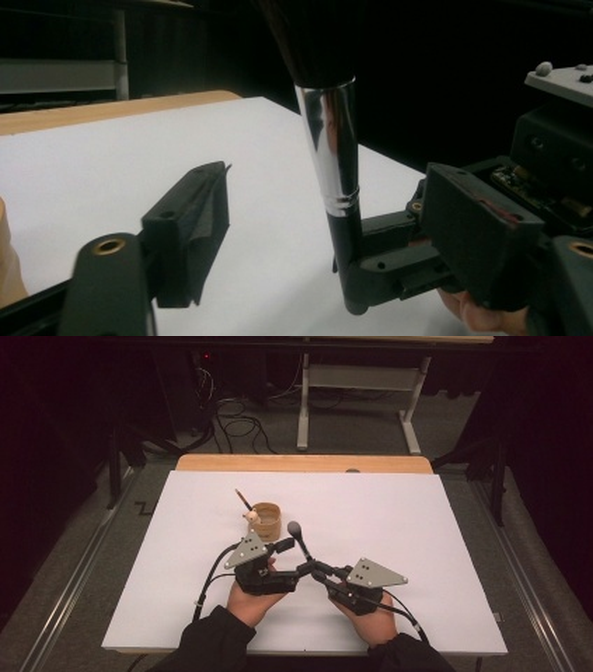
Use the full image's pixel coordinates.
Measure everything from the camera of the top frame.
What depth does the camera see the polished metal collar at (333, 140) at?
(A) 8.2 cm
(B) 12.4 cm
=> A
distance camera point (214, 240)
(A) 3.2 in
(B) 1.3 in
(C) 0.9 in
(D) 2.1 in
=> A
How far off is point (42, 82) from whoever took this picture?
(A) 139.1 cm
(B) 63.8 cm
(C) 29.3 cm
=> A
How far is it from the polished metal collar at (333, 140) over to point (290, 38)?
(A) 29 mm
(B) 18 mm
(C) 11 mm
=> A
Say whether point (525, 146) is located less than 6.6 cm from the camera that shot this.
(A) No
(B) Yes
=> A
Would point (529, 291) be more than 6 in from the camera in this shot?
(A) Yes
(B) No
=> B
